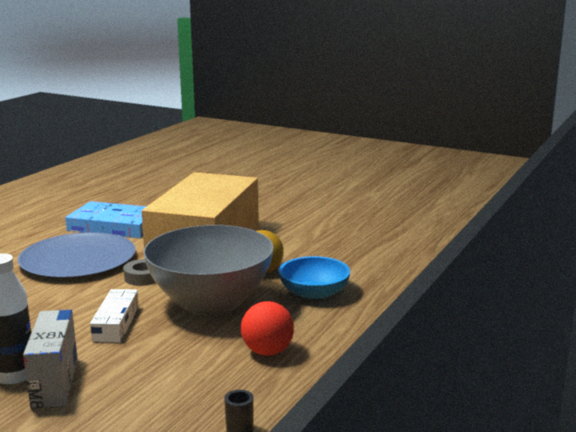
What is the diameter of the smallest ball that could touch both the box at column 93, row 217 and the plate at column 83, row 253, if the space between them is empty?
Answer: 0.9 inches
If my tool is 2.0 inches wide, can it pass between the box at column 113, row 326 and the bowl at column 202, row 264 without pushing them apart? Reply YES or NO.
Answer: NO
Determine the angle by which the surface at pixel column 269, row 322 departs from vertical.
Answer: 42°
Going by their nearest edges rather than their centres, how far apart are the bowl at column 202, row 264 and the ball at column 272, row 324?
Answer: 1.7 inches
